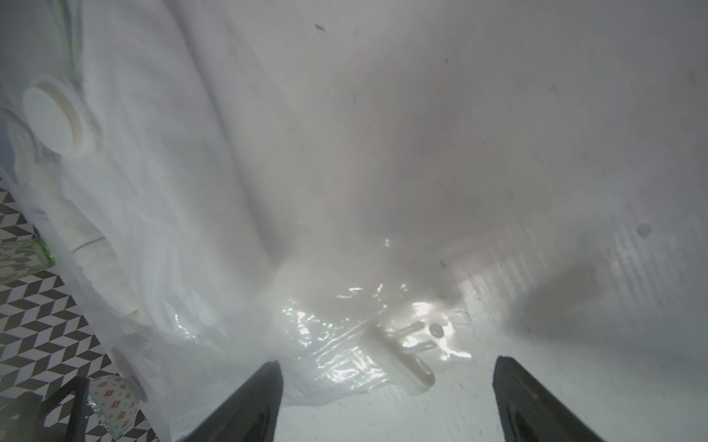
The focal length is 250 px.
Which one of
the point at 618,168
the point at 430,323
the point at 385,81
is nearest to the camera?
the point at 618,168

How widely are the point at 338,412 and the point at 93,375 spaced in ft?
2.497

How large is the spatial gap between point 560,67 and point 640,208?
44 millimetres

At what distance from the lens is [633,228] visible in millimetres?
72

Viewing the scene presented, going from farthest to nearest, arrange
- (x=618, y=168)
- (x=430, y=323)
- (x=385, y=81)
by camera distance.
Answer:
(x=430, y=323) → (x=385, y=81) → (x=618, y=168)

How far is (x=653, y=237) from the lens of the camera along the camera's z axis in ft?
0.231

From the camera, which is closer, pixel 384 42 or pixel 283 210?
pixel 384 42

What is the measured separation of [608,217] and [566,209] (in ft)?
0.034

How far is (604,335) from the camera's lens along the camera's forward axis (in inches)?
3.28

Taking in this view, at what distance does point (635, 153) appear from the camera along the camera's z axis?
0.067 meters

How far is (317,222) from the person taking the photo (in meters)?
0.122

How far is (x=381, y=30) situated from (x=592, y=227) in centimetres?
9.2

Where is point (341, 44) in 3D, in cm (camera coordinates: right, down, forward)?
(-0.8, -6.5, 9.5)

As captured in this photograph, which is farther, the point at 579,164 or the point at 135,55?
the point at 135,55

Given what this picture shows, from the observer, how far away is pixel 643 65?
6.3cm

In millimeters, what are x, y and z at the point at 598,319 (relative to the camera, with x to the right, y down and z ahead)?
(79, 29, 83)

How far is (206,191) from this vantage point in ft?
0.440

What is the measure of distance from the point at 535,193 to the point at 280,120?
107 millimetres

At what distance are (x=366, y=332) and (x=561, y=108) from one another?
116 millimetres

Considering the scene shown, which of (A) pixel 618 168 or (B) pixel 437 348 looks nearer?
(A) pixel 618 168

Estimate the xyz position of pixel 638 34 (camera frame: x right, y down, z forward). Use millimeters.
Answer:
(69, -45, 62)

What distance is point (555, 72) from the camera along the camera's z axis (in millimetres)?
71

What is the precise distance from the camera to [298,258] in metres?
0.131
